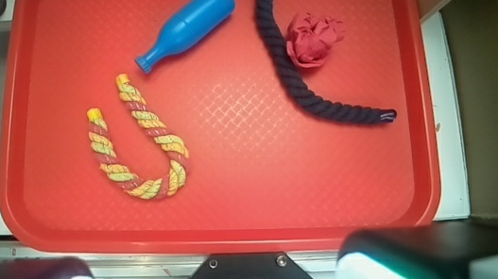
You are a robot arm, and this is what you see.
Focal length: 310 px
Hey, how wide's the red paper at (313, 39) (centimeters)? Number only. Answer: 4.8
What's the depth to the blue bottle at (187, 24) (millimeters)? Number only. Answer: 286
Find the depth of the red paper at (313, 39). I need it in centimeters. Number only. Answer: 26.9
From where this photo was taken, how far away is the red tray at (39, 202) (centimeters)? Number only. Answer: 28.7
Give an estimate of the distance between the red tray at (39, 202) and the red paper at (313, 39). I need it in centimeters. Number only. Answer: 29.2
